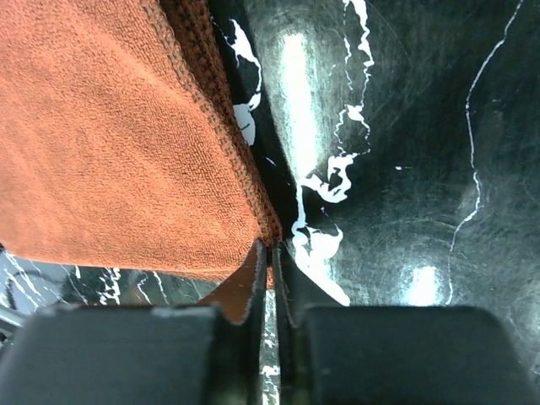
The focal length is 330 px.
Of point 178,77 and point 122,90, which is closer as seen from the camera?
point 178,77

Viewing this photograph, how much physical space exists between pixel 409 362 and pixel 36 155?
214mm

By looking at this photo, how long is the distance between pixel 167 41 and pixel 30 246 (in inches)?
8.77

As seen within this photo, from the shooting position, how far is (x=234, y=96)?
125 mm

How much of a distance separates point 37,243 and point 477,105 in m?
0.282

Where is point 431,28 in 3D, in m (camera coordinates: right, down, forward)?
(0.043, -0.048, 0.089)

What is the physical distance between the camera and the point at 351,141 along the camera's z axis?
116 mm

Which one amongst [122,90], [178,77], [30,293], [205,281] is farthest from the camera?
[30,293]

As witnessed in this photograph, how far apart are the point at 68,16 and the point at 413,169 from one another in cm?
14.0

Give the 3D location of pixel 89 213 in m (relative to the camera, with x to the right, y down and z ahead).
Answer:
(-0.108, 0.004, 0.194)

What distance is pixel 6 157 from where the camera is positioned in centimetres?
19.3

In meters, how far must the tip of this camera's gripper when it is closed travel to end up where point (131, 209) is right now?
0.081

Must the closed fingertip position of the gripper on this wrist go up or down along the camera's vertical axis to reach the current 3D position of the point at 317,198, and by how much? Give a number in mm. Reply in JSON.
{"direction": "up", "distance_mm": 22}

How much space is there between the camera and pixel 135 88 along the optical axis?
5.24 inches

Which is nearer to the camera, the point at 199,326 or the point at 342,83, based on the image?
the point at 199,326

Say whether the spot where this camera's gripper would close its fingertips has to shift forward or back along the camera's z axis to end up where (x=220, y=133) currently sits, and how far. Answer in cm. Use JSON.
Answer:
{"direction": "back", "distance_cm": 2.8}

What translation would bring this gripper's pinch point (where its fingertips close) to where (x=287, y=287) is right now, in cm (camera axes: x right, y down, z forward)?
(0.6, 0.4, -5.4)

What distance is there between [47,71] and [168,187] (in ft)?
0.241

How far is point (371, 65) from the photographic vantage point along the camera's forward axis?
3.94 inches

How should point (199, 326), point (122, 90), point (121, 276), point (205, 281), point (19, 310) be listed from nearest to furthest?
point (199, 326)
point (122, 90)
point (205, 281)
point (121, 276)
point (19, 310)

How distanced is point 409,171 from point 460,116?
0.023 metres

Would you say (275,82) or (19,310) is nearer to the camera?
(275,82)

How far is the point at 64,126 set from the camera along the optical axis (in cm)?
16.2

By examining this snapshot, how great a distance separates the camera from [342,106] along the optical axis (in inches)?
4.36

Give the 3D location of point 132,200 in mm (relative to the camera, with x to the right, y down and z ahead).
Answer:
(-73, -3, 172)

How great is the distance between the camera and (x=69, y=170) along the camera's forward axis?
7.03 inches

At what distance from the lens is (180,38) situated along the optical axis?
109 millimetres
